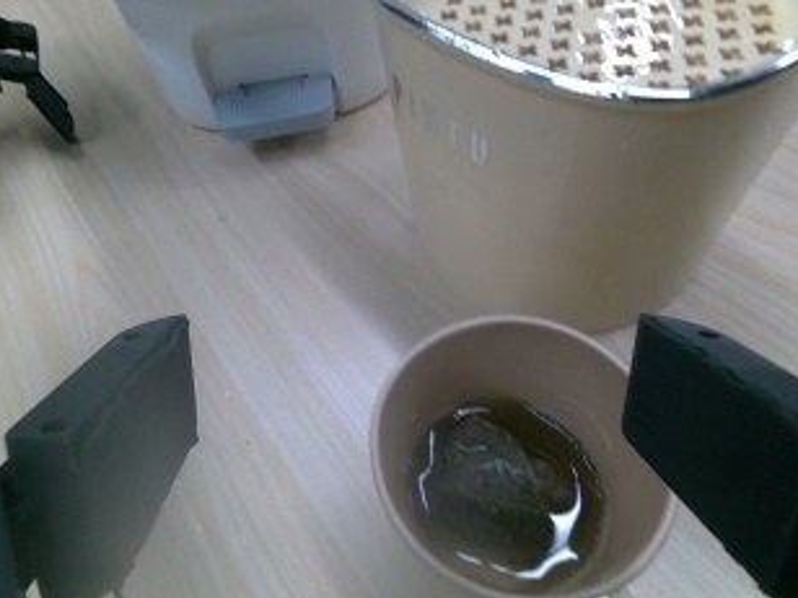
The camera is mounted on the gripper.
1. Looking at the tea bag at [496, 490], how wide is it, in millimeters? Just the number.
39
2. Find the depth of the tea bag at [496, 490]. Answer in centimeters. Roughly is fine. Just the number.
17
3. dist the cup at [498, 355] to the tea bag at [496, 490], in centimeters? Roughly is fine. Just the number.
4
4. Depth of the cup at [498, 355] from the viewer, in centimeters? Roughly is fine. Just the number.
17
